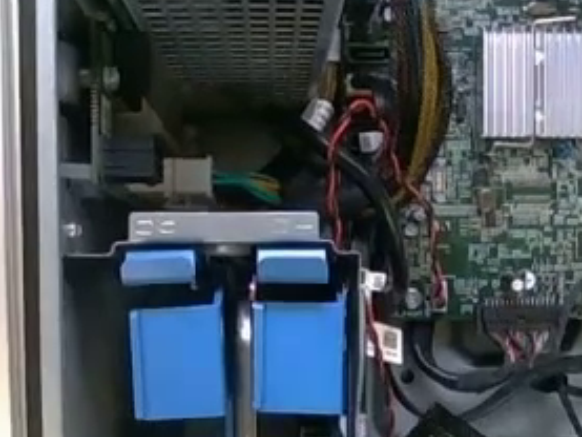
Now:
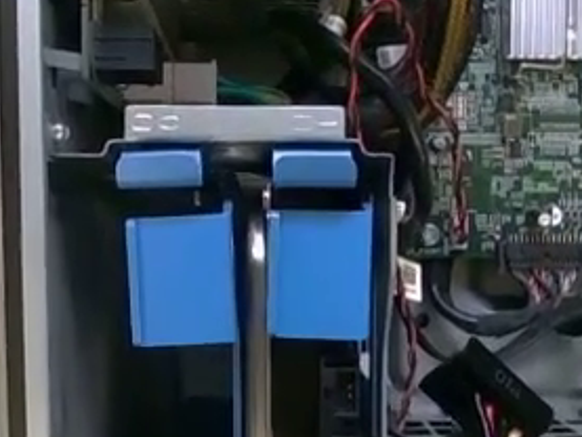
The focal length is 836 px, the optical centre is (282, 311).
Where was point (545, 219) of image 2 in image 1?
[518, 284]
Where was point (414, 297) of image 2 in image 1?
[395, 360]
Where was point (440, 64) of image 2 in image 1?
[413, 152]
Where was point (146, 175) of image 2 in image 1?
[146, 274]
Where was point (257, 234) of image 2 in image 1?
[245, 319]
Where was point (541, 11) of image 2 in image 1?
[511, 94]
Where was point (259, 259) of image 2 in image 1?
[246, 341]
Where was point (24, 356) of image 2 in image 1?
[42, 431]
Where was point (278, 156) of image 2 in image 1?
[261, 255]
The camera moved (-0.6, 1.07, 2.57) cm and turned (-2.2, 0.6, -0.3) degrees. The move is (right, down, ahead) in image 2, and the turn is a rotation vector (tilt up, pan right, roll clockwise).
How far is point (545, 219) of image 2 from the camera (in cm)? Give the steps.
Same point in image 1: (518, 284)
Lens distortion: small
Without the rotation = (518, 284) rotated by (2.2, -0.6, 0.3) degrees = (509, 253)
Shift in x = 509 - 545 = -36 px
Pixels from centre = 509 - 282 = 227 px
Depth = (focal length * move right - pixels from centre * move ahead) / shift = (836 * (-0.6) - 227 * 2.57) / (-36) = (-501.6 - 583.39) / (-36) = -1084.99 / (-36) = 30.1 cm
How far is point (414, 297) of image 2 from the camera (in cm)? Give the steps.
Same point in image 1: (395, 360)
Lens distortion: small
Without the rotation = (395, 360) rotated by (2.2, -0.6, 0.3) degrees = (386, 328)
Shift in y = 328 - 297 = 31 px
Pixels from centre = 328 - 311 = 17 px
Depth = (focal length * move down - pixels from centre * move ahead) / shift = (836 * 1.07 - 17 * 2.57) / 31 = (894.52 - 43.69) / 31 = 850.83 / 31 = 27.4 cm
